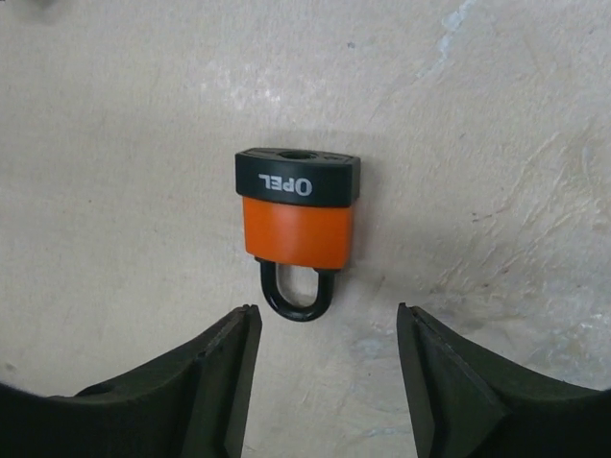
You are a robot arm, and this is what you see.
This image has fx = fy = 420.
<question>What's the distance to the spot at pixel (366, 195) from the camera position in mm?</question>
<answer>165 mm</answer>
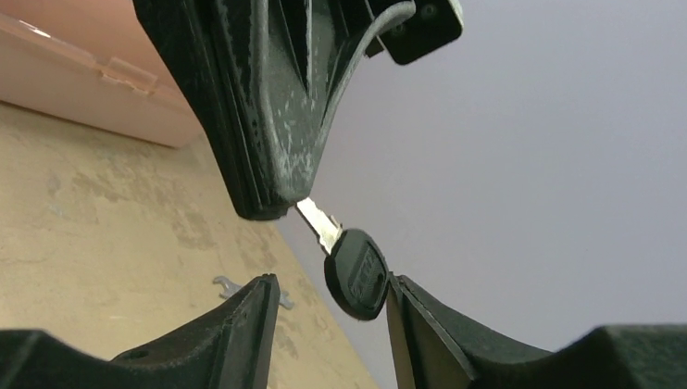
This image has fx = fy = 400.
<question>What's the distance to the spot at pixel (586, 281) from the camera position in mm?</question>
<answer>646 mm</answer>
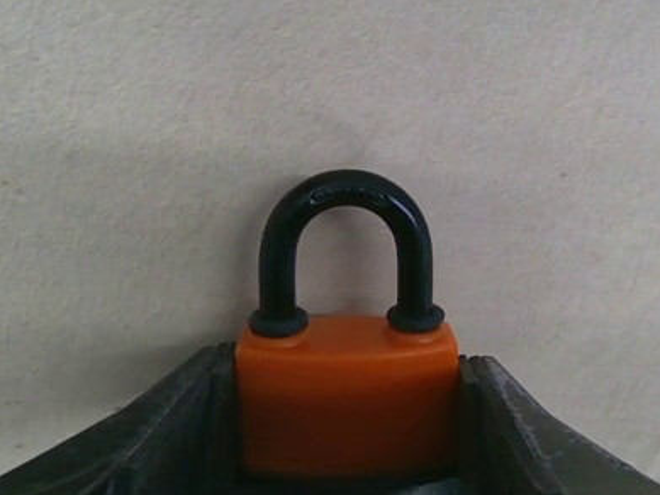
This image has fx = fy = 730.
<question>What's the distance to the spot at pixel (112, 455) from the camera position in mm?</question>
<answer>92 mm</answer>
